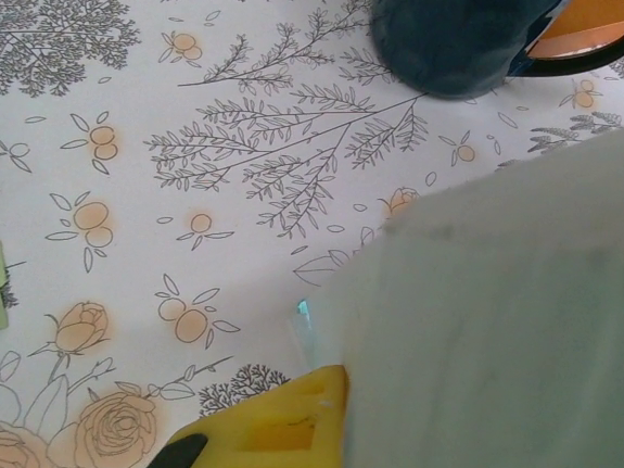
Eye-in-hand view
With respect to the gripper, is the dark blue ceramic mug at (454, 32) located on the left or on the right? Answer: Confirmed: right.
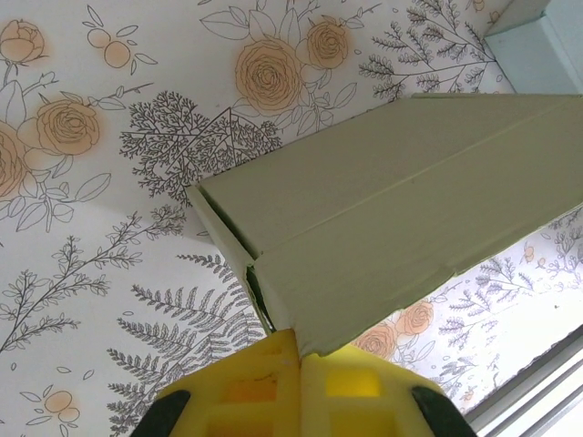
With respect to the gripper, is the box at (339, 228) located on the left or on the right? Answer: Confirmed: right.
